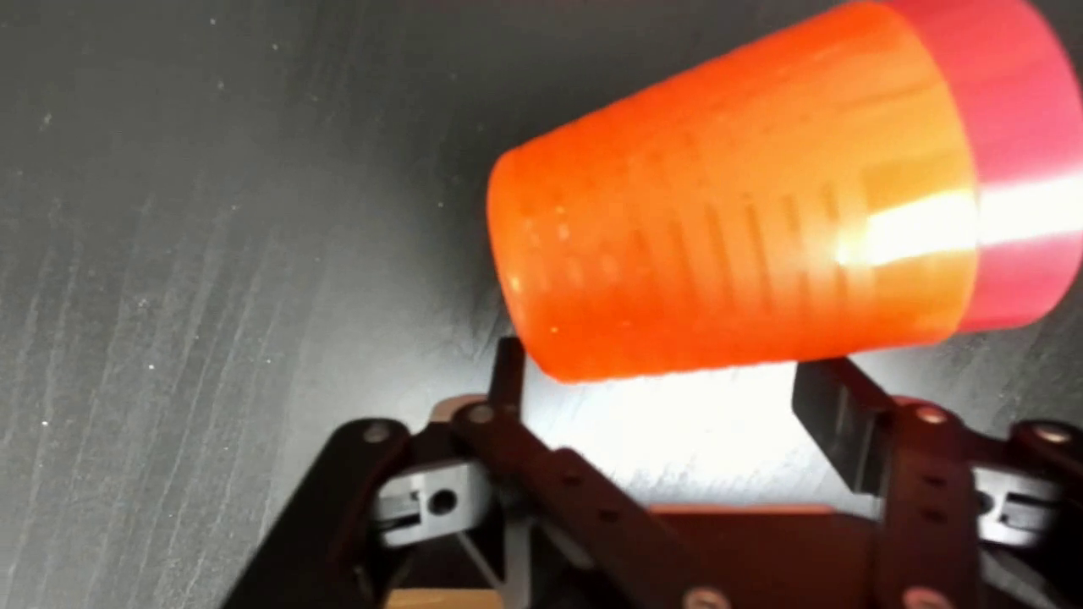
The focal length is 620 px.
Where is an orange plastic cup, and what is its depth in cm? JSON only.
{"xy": [734, 221], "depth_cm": 10.7}
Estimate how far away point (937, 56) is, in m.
0.100
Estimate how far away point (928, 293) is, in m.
0.108
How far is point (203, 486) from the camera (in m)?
0.187
